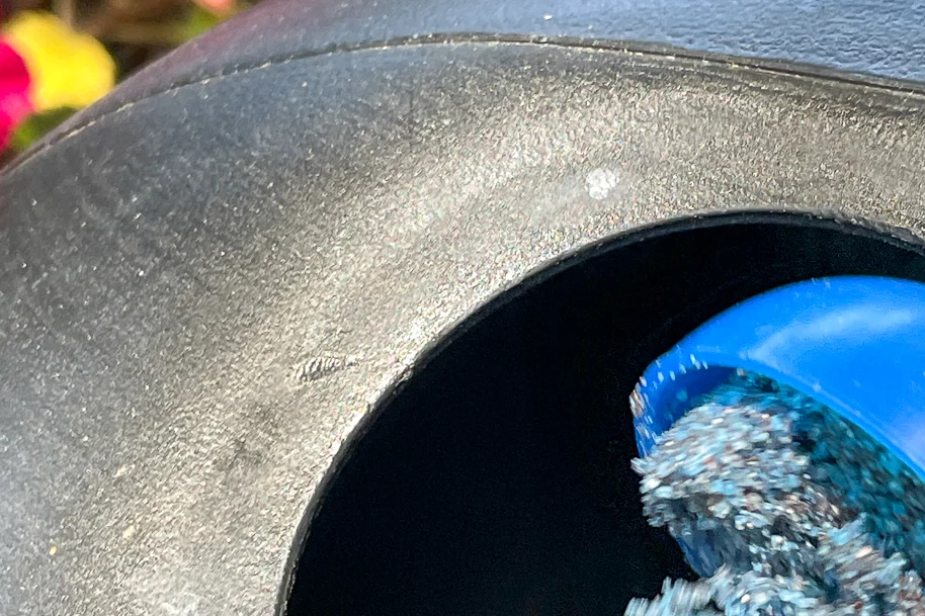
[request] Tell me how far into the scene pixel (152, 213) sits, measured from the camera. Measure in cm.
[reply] Approximately 25cm.
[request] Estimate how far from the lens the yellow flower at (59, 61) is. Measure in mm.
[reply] I'd estimate 373mm.
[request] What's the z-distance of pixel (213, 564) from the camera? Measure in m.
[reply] It's 0.24m away.
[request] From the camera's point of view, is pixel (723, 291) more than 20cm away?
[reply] Yep
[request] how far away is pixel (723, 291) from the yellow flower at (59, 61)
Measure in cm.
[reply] It's about 17cm.
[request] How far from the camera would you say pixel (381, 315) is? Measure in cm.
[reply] Looks like 24cm.
